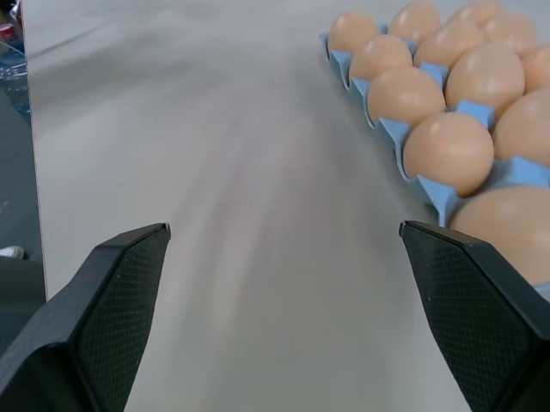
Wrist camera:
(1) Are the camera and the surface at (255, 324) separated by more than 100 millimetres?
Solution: yes
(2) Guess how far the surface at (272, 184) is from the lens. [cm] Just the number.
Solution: 20.9
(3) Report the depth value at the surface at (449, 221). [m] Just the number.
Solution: 0.154
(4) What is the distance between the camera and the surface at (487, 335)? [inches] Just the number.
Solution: 2.5
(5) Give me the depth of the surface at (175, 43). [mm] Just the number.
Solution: 371
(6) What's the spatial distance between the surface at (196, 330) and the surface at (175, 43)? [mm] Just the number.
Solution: 329
